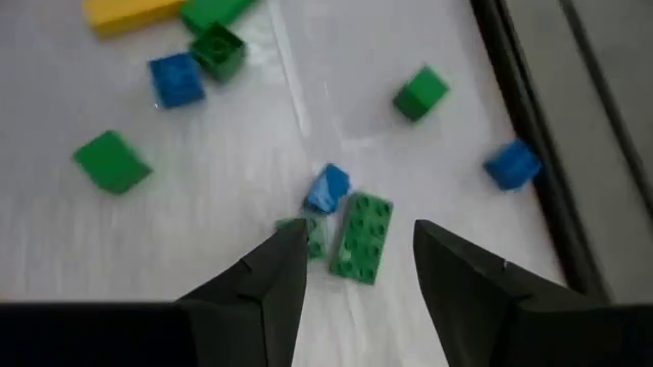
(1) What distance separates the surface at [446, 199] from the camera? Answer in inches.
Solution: Around 11.5 inches
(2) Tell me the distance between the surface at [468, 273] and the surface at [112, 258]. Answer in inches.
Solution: Around 9.8 inches
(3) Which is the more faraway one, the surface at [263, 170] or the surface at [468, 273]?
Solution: The surface at [263, 170]
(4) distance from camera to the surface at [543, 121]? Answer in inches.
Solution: Around 12.3 inches
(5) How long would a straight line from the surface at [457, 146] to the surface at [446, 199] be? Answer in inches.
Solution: Around 2.0 inches
